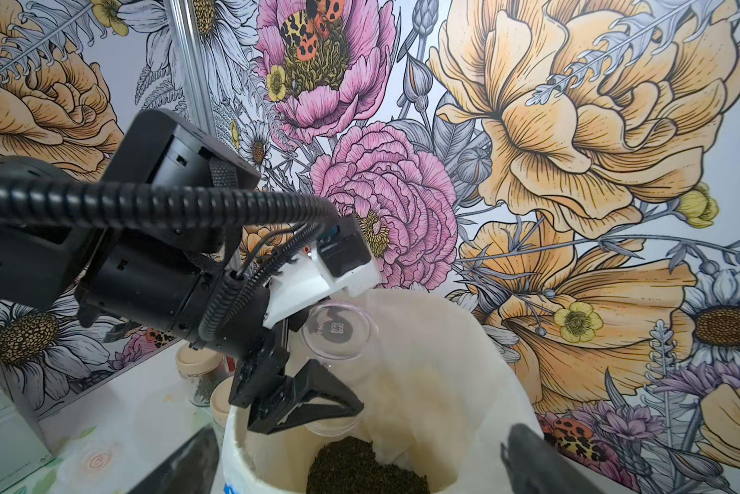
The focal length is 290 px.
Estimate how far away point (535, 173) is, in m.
0.407
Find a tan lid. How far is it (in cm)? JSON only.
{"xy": [194, 361], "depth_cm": 54.2}
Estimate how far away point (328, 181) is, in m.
0.601
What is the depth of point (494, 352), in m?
0.294
